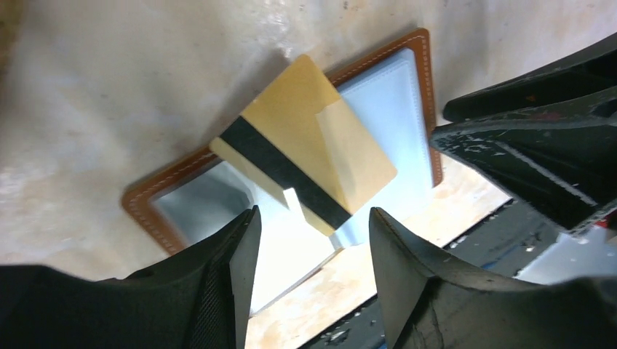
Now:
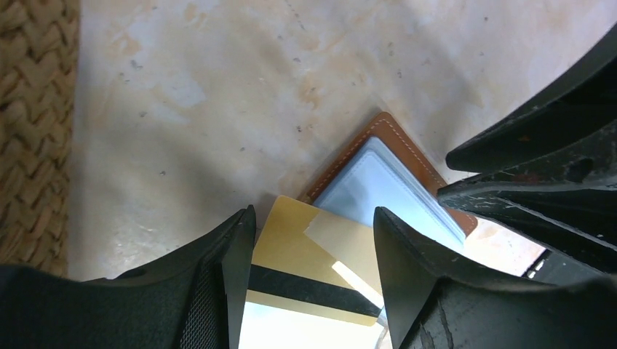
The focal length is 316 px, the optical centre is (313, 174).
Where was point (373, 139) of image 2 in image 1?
[408, 51]
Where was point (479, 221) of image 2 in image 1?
[441, 180]
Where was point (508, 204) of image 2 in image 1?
[502, 150]
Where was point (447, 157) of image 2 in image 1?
[447, 104]
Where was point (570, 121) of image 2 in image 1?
[583, 90]
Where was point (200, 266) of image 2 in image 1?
on the gripper
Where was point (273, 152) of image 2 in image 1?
[312, 16]
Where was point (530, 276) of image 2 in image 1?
[452, 246]
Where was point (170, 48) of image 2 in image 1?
out of view
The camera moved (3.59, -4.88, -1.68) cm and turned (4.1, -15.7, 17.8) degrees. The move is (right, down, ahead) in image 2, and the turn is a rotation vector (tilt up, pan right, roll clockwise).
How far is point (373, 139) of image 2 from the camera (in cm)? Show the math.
Same point in image 1: (408, 51)
Lens distortion: small
Corrected for the turn = (408, 51) rotated by (-4.1, 15.7, -17.8) degrees = (462, 25)
Shift in y = 25 - 139 = -114 px
Pixels from centre = 25 - 174 = -149 px
Depth = (focal length * move down - pixels from centre * move ahead) / shift = (316 * (-4.88) - (-149) * (-1.68)) / (-114) = (-1542.08 - 250.32) / (-114) = -1792.4 / (-114) = 15.7 cm
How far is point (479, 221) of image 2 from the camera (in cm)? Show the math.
Same point in image 1: (441, 180)
Lens distortion: small
Corrected for the turn = (441, 180) rotated by (-4.1, 15.7, -17.8) degrees = (554, 144)
Shift in y = 144 - 221 = -77 px
Pixels from centre = 144 - 174 = -30 px
Depth = (focal length * move down - pixels from centre * move ahead) / shift = (316 * (-4.88) - (-30) * (-1.68)) / (-77) = (-1542.08 - 50.4) / (-77) = -1592.48 / (-77) = 20.7 cm
